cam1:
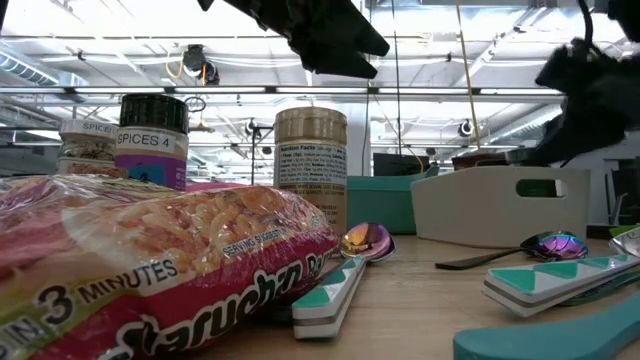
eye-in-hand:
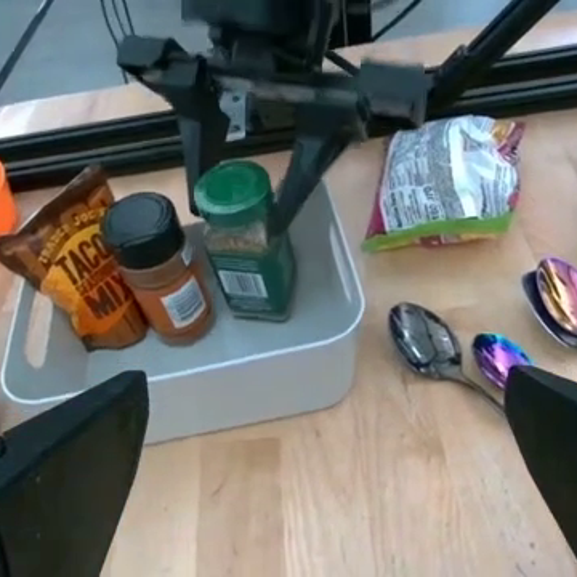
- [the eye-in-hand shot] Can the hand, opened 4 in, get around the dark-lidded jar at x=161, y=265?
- yes
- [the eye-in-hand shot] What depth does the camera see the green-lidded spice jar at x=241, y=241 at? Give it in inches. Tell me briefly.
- Maybe 11.7 in.
